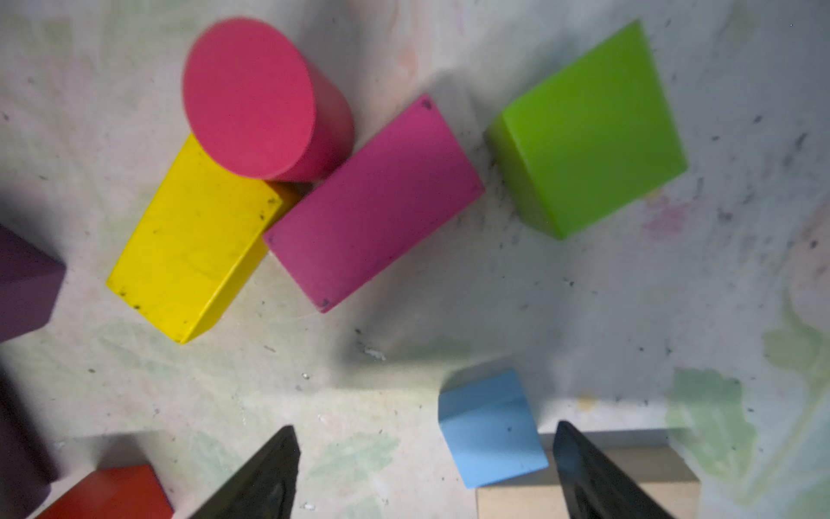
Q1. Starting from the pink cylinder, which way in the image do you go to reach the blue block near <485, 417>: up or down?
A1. down

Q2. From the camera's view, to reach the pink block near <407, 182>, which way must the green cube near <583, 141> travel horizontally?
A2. left

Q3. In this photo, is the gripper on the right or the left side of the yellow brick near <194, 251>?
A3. right

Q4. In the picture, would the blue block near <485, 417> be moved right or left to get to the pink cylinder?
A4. left

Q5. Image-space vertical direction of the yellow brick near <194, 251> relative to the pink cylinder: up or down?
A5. down

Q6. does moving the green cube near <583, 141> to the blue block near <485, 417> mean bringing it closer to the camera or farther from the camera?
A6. farther

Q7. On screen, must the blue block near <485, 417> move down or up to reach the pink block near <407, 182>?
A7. up

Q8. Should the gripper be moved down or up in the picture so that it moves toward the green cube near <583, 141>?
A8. up

